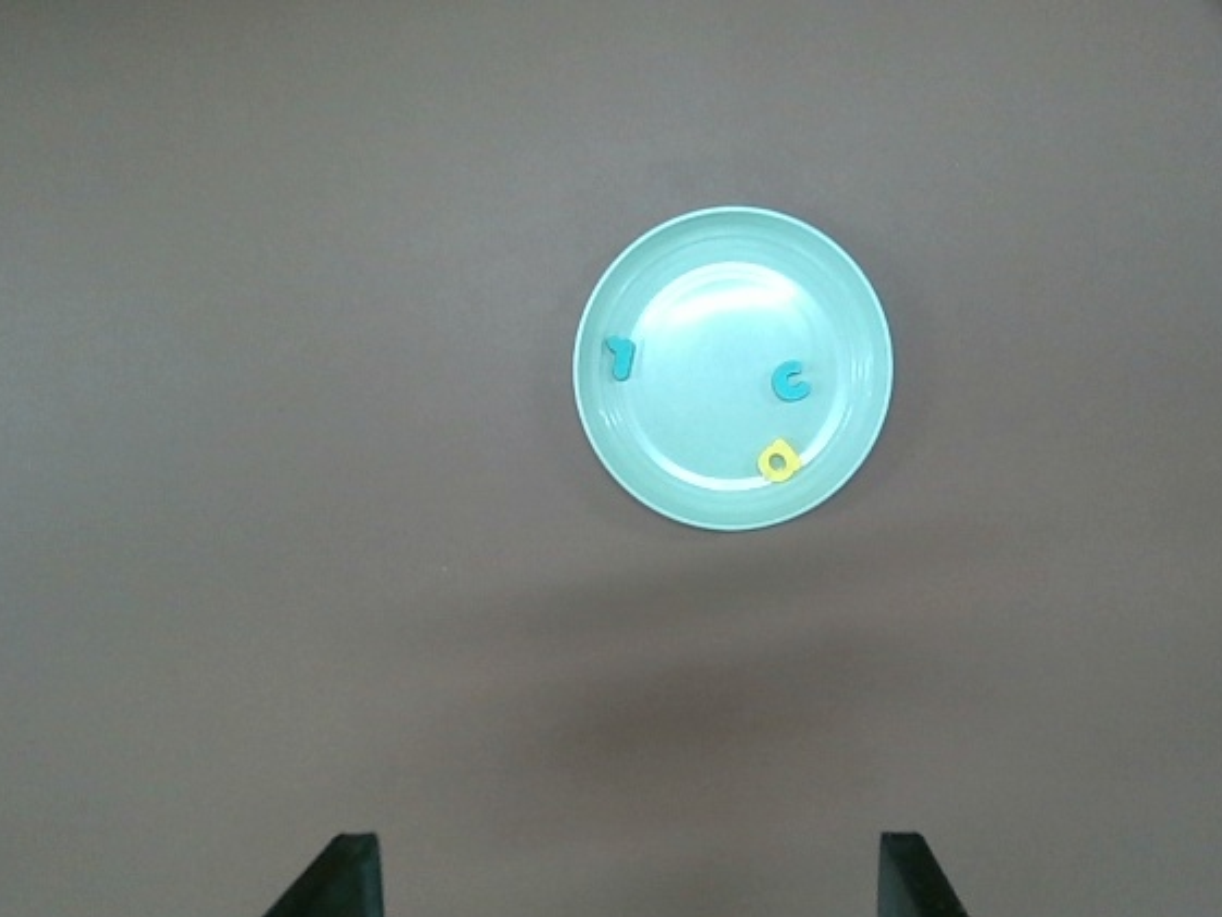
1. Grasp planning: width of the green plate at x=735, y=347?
About 19.7 centimeters
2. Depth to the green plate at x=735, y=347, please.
About 53.9 centimeters
